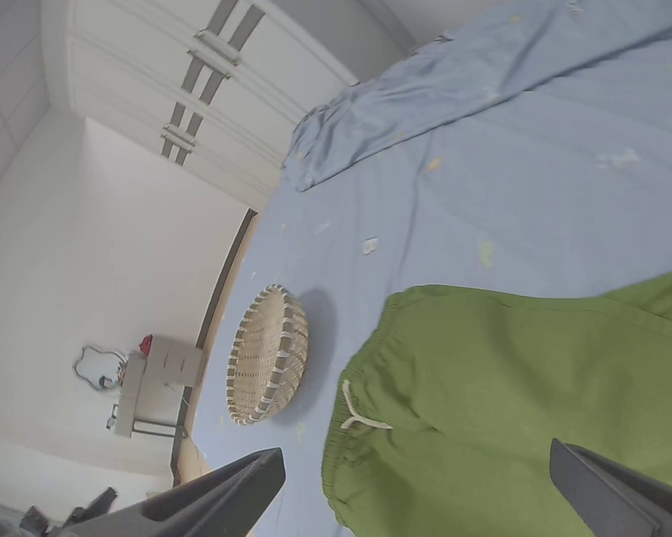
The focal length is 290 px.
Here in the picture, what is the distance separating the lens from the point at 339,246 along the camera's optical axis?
0.61m

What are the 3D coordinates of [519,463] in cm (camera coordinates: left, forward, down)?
(-15.6, 18.1, 17.3)

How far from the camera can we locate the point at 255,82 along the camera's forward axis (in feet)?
4.10

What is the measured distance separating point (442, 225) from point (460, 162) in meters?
0.13

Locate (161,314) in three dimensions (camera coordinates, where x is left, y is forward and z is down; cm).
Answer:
(182.7, 283.4, 41.8)

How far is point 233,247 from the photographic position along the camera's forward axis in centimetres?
334.5

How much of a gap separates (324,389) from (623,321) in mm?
422

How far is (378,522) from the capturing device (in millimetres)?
225

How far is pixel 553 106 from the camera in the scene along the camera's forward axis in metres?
0.33

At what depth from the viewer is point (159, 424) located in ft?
9.02

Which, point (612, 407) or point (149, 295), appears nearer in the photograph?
point (612, 407)

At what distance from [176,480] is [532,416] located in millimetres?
3810

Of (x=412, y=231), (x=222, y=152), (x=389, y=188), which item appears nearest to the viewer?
(x=412, y=231)

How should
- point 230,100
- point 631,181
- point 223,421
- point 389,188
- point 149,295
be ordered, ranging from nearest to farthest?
point 631,181 → point 389,188 → point 223,421 → point 230,100 → point 149,295

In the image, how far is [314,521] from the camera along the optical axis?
343 millimetres

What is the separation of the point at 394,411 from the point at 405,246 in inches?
10.11

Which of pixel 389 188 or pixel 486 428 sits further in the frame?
pixel 389 188

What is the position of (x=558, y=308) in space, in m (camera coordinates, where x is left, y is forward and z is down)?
(-0.200, 0.207, 0.032)

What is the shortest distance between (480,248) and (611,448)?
26.5 cm

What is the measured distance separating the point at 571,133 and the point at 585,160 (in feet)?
0.20

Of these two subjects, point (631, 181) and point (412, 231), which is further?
point (412, 231)

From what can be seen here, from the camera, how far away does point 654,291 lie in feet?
0.47

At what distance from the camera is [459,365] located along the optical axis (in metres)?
0.24
